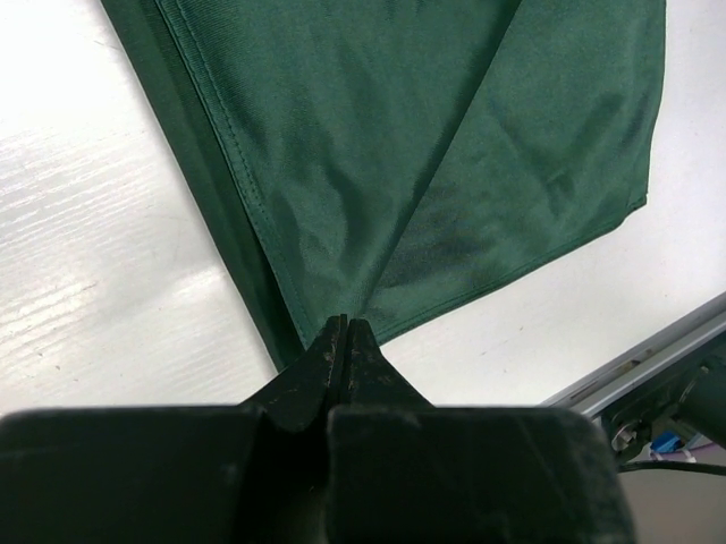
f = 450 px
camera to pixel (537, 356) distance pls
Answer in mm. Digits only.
298
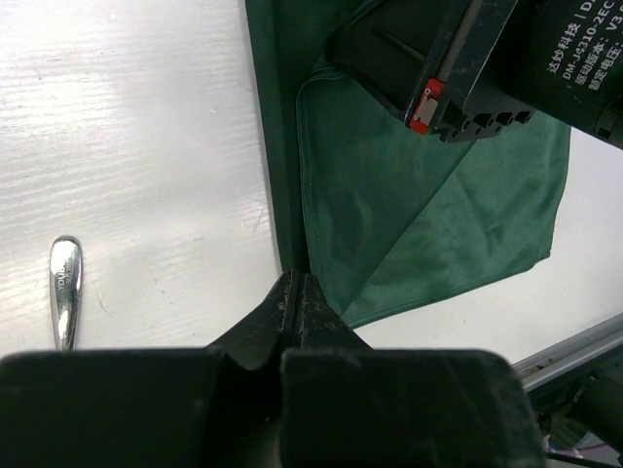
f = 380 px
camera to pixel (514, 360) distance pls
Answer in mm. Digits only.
380
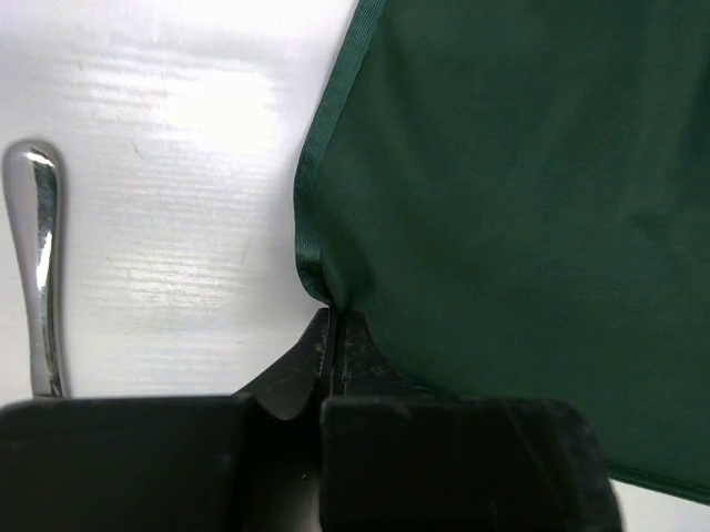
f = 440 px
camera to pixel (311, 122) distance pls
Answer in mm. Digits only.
146
